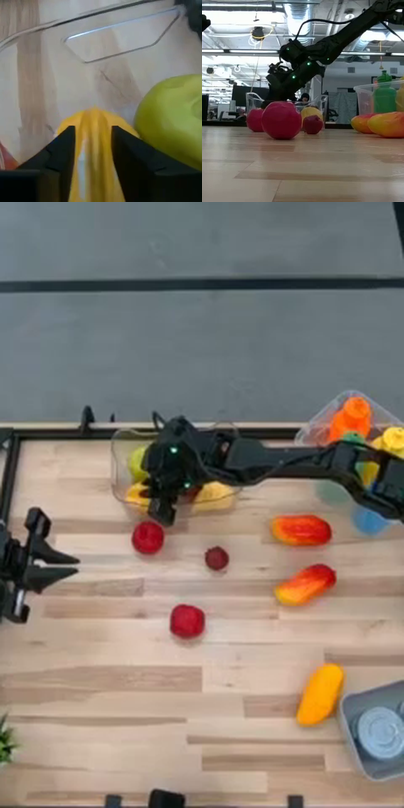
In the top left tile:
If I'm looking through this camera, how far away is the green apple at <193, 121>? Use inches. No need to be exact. 5in, roughly.
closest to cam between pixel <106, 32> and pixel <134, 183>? Going with pixel <134, 183>.
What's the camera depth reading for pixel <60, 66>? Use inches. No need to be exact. Its depth is about 8in.
